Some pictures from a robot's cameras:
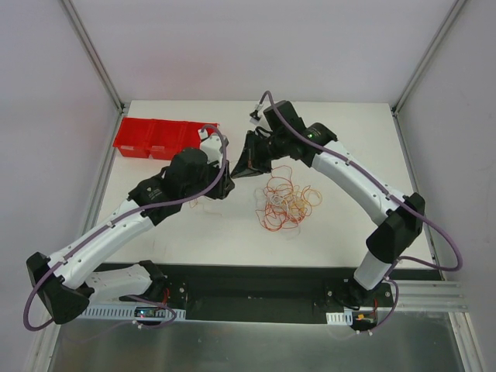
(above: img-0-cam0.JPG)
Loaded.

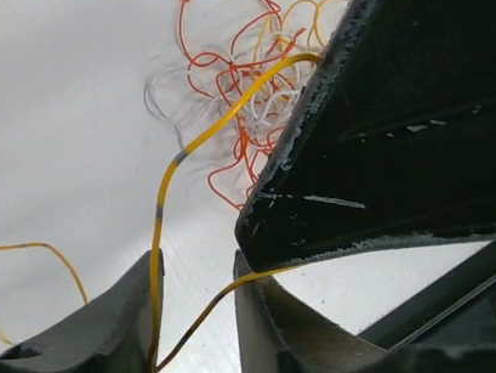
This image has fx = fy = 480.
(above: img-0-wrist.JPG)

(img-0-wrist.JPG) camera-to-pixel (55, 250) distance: 33.8cm.
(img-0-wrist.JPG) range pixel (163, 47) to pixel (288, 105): 11.5cm.
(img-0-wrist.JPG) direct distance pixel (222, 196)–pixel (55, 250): 13.6cm.
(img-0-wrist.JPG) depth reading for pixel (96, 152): 35.7cm.
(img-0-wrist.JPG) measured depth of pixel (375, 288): 42.5cm.
